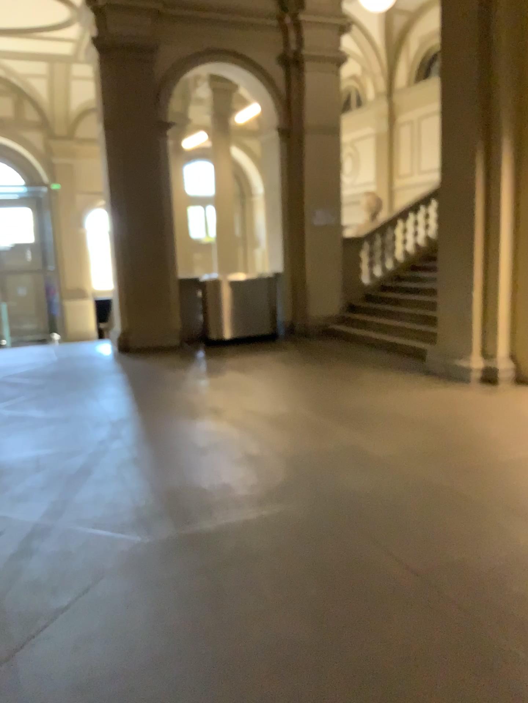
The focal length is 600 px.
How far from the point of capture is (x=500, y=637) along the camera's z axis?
221 centimetres

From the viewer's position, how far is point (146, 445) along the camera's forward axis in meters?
4.42

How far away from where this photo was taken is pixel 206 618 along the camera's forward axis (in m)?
2.37

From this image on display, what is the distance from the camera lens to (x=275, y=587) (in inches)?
101

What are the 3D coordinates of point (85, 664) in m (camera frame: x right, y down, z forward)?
(-0.64, 1.12, 2.14)

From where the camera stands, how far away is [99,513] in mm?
3330

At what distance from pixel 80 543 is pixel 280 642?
1.26 metres

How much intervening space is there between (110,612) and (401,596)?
1.19 meters

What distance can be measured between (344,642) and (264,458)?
1.96 metres

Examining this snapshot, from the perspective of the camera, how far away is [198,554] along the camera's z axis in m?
2.85

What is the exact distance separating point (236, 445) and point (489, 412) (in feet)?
6.95

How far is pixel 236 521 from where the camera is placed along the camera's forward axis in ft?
10.5

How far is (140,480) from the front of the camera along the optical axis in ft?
12.4

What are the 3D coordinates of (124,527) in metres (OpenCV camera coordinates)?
(-0.74, 0.94, 3.16)

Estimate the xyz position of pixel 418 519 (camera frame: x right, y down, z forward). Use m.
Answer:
(0.80, 0.88, 3.13)

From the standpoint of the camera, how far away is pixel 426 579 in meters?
2.58
